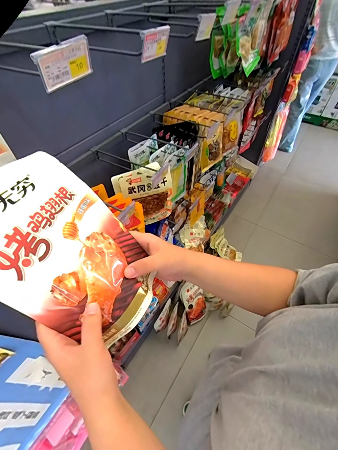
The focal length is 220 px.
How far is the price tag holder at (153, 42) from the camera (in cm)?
39.5
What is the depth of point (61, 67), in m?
0.29
